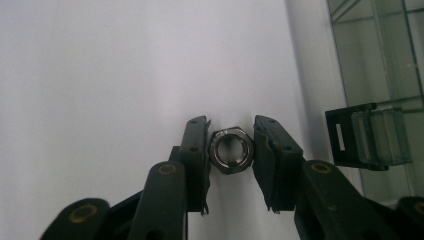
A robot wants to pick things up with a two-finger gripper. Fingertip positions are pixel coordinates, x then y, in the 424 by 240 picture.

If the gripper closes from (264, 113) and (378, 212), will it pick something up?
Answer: No

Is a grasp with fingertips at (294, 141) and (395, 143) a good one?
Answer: Yes

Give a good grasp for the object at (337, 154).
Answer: [[318, 90], [373, 177]]

